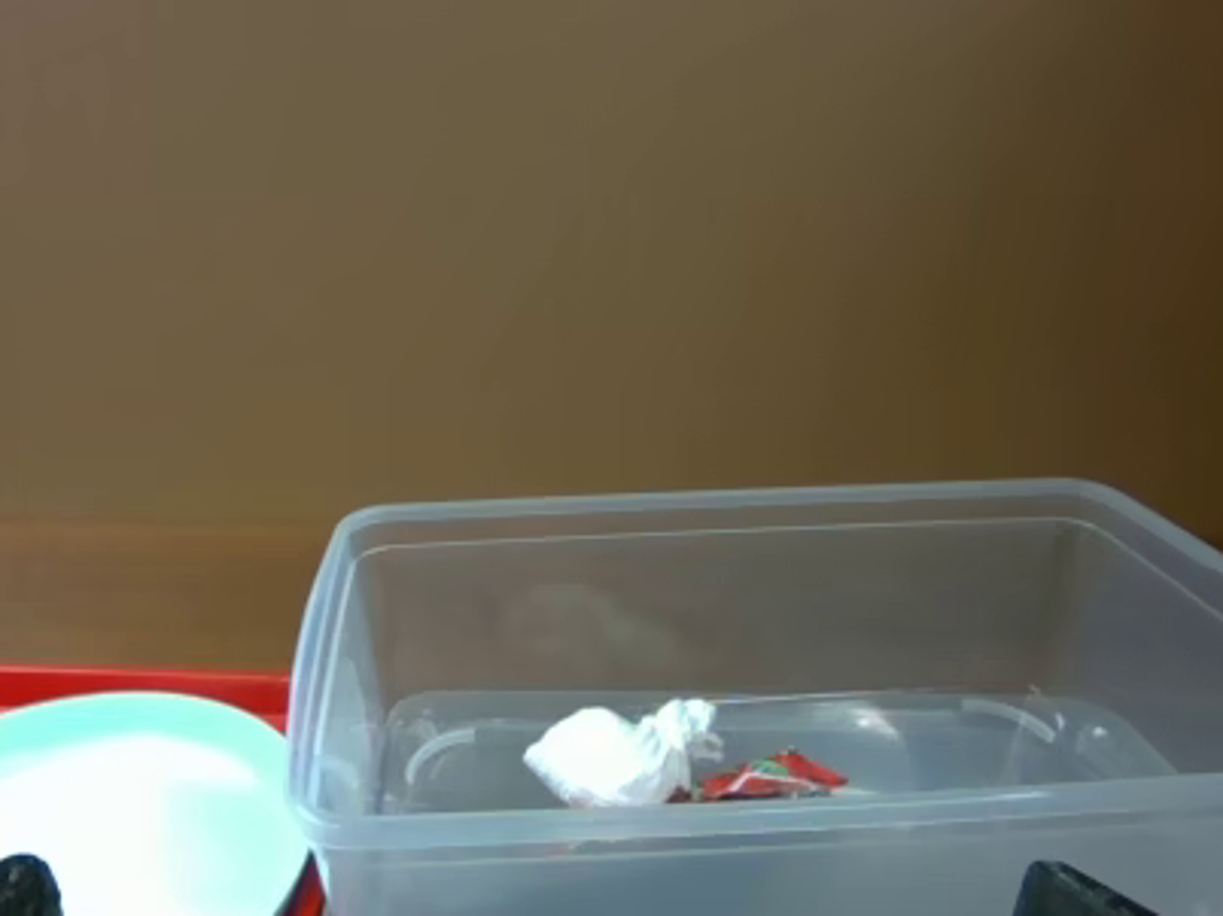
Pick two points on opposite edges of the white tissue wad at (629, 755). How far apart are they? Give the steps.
Physical size ~ 7.3 cm
Edge pixels: (528, 763), (719, 748)
Size in pixels = sqrt((719 - 528)**2 + (763 - 748)**2) = 192 px
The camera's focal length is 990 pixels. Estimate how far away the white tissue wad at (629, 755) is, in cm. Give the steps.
Distance from the camera = focal length * physical size / size in pixels = 990 * 7.3 / 192 = 37.6 cm
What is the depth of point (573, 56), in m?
0.510
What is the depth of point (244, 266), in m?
0.566
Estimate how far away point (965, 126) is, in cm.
51.4
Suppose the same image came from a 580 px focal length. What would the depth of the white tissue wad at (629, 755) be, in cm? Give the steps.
Distance from the camera = focal length * physical size / size in pixels = 580 * 7.3 / 192 = 22.1 cm
